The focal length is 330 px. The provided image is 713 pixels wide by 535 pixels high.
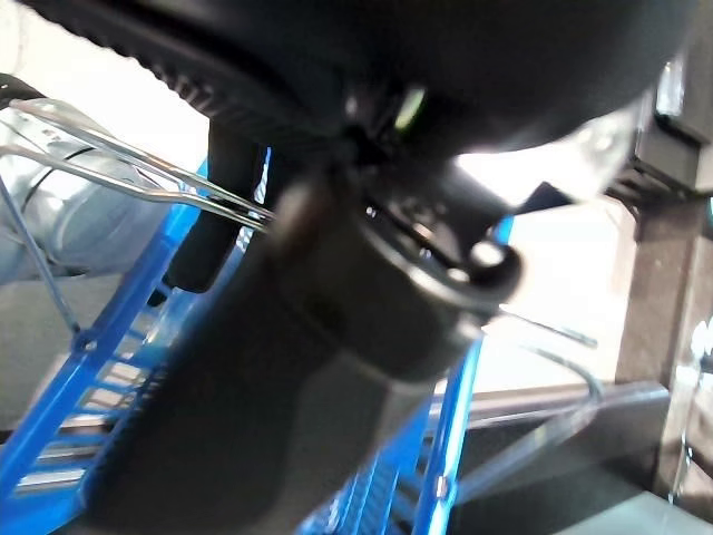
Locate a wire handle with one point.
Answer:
(136, 193)

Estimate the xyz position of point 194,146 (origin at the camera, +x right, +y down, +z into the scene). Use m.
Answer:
(-0.235, -0.198, 0.470)

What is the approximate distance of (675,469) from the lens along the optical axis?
95.0cm

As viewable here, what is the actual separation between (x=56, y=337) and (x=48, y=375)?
47 millimetres

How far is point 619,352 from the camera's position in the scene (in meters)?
1.005

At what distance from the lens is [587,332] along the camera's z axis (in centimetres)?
92.0

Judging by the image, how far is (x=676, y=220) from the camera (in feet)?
2.992

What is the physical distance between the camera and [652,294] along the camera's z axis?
37.35 inches

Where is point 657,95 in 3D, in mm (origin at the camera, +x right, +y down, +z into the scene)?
(630, -405, 686)

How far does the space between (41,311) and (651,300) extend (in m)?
1.341

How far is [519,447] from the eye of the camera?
0.635 meters

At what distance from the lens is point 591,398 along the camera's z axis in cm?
74.0

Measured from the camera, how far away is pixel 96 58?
40.6 cm
